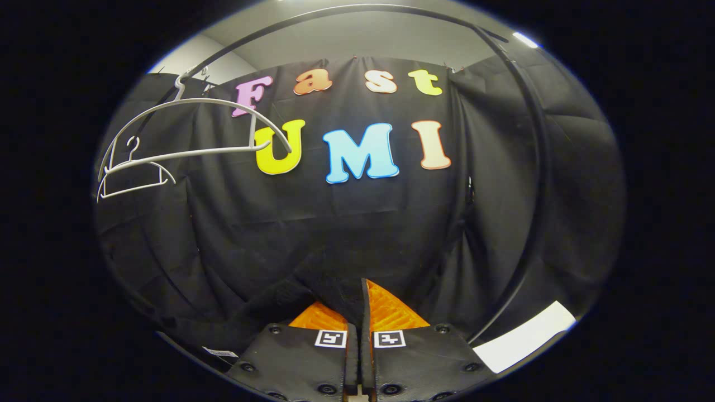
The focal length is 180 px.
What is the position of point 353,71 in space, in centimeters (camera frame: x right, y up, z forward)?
(-3.8, 89.4, 76.6)

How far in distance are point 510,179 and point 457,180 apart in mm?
295

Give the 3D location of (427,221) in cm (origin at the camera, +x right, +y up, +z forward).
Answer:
(33.4, -9.3, 83.6)

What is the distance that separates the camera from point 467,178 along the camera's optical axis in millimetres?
768

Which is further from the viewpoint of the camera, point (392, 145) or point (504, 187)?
point (392, 145)

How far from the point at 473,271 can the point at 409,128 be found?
90.2cm

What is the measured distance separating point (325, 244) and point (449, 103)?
3.654 feet

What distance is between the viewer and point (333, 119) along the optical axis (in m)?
0.796

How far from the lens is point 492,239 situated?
2.079ft

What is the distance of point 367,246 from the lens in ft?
2.803

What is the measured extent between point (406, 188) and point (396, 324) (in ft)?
2.586

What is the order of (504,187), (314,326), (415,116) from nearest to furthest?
(314,326) < (504,187) < (415,116)

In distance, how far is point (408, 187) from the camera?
0.819 metres

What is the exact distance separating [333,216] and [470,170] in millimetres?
728

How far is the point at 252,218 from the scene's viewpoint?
32.06 inches

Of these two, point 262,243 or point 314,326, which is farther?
point 262,243

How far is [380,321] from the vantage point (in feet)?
0.263

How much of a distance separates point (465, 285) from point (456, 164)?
29.20 inches

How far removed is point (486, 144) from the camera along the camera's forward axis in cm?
65.0

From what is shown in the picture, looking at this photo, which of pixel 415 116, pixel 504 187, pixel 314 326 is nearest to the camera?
pixel 314 326

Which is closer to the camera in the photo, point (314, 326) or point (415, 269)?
point (314, 326)

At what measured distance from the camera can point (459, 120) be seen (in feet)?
2.493

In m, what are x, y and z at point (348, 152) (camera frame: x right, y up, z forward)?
(-0.052, 0.281, 0.811)
